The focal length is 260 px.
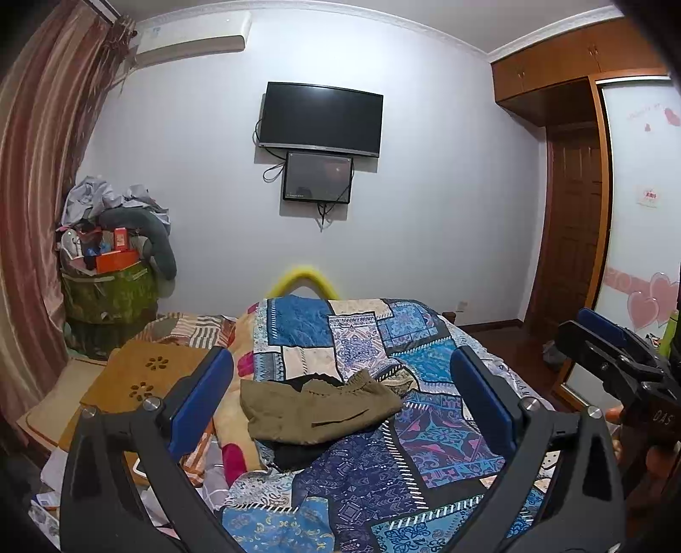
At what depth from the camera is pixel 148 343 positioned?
2.165ft

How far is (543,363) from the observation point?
1483mm

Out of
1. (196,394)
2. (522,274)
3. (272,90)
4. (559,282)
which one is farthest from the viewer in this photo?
(522,274)

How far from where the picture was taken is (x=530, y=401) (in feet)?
0.264

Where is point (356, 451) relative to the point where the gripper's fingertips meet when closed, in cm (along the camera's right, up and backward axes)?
(2.6, -26.5, -23.7)

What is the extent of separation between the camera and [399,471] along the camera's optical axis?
29.3 cm

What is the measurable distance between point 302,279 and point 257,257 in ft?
1.024

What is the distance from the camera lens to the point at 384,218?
162.2 cm

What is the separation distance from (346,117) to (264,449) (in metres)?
1.574

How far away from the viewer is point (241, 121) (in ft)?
4.205

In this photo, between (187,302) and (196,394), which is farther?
(187,302)

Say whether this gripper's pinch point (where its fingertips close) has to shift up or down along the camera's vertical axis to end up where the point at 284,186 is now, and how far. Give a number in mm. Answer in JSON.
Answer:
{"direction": "up", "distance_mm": 528}

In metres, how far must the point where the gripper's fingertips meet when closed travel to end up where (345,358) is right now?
0.659

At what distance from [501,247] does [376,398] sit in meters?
1.971

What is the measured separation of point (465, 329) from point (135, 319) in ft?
7.780

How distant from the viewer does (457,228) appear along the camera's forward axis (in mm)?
1759

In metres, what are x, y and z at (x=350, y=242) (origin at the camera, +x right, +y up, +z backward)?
(0.059, 0.197, -1.619)

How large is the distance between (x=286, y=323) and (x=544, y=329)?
2301 millimetres

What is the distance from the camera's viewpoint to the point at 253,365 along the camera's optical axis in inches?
25.07

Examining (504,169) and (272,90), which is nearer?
(272,90)

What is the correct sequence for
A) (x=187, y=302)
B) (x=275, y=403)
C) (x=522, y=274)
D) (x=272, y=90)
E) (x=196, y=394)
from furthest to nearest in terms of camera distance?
(x=522, y=274), (x=187, y=302), (x=272, y=90), (x=275, y=403), (x=196, y=394)

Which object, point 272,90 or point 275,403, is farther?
point 272,90

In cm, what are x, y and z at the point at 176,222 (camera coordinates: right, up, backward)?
(-101.1, 31.9, -134.9)

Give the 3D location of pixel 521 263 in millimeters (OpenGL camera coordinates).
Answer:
(1678, 105, -2015)

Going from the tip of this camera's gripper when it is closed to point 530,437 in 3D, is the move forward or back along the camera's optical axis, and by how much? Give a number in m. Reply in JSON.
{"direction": "back", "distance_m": 0.068}

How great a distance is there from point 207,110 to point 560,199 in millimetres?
2816

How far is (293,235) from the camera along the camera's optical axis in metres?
1.534
